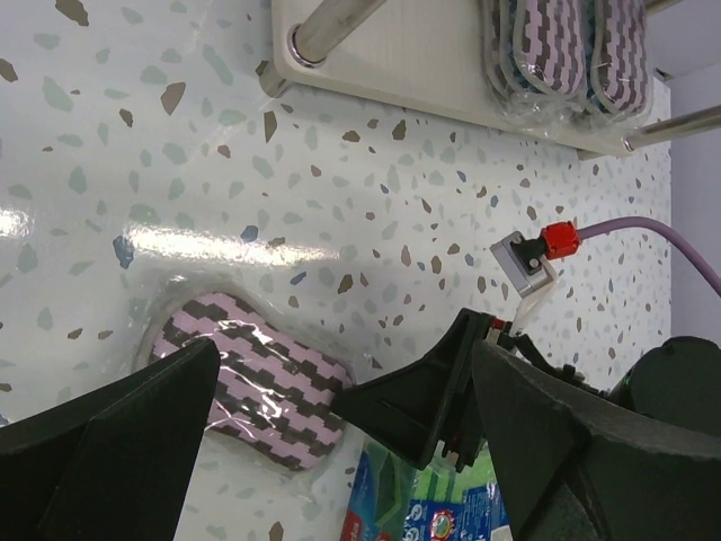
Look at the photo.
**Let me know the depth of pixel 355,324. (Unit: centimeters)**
39.4 cm

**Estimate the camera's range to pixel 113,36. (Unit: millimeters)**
293 mm

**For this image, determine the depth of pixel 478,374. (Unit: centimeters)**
13.9 cm

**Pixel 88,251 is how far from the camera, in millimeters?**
281 mm

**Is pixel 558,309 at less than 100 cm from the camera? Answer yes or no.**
yes

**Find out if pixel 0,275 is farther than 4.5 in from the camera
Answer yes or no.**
yes

